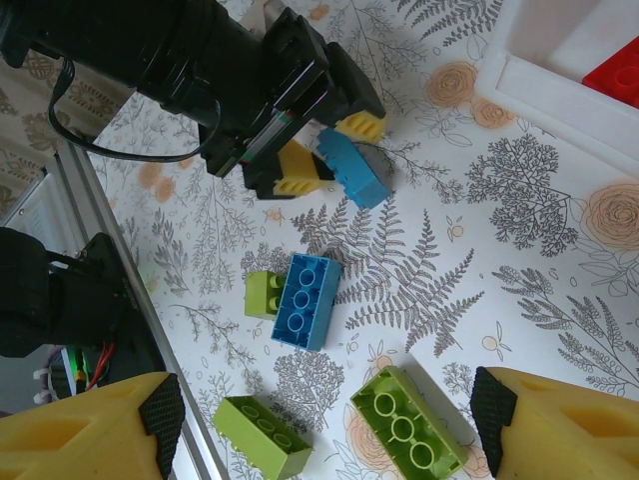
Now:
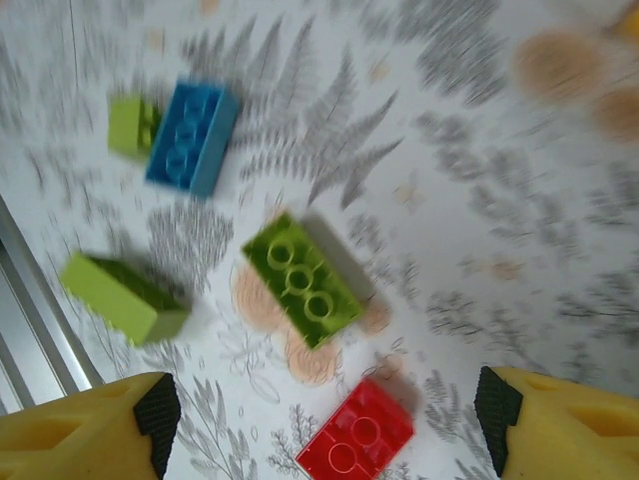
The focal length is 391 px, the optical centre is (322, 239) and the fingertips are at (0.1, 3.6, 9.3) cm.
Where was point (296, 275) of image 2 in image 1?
[400, 424]
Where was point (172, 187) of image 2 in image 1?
[293, 343]
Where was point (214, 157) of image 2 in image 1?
[324, 313]
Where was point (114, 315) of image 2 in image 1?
[253, 455]
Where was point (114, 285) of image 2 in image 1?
[252, 428]
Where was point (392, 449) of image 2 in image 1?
out of view
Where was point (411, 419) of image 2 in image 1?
out of view
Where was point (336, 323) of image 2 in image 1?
[441, 470]
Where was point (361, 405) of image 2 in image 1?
out of view
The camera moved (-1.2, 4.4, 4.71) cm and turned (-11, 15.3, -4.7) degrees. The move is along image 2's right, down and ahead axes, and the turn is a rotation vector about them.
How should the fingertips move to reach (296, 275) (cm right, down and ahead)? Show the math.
In image 1: (400, 424)
Lens distortion: small
Corrected for the turn = (400, 424) rotated by (11, -15.3, 4.7) degrees = (281, 338)
Parallax in y = 338 - 275 = 63 px
Pixels from centre = 338 - 239 = 99 px
Depth = (focal length * move down - pixels from centre * move ahead) / parallax = (391 * 4.4 - 99 * 4.71) / 63 = (1720.4 - 466.29) / 63 = 1254.11 / 63 = 19.9 cm
Right of the camera = (x - centre x) * depth / focal length = (296 - 322) * 19.9 / 391 = -1.3 cm
Down from the camera = (y - centre y) * depth / focal length = (275 - 239) * 19.9 / 391 = 1.8 cm
Offset = (right, down, depth) - fingertips = (-1.3, 1.8, 19.9) - (0.1, 3.6, 9.3) = (-1.4, -1.8, 10.6) cm
Between the fingers? no
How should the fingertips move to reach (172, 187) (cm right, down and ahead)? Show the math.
In image 1: (293, 343)
Lens distortion: small
Corrected for the turn = (293, 343) rotated by (11, -15.3, 4.7) degrees = (180, 262)
Parallax in y = 262 - 187 = 75 px
Pixels from centre = 262 - 239 = 23 px
Depth = (focal length * move down - pixels from centre * move ahead) / parallax = (391 * 4.4 - 23 * 4.71) / 75 = (1720.4 - 108.33) / 75 = 1612.07 / 75 = 21.5 cm
Right of the camera = (x - centre x) * depth / focal length = (172 - 322) * 21.5 / 391 = -8.2 cm
Down from the camera = (y - centre y) * depth / focal length = (187 - 239) * 21.5 / 391 = -2.9 cm
Offset = (right, down, depth) - fingertips = (-8.2, -2.9, 21.5) - (0.1, 3.6, 9.3) = (-8.3, -6.5, 12.2) cm
Between the fingers? no
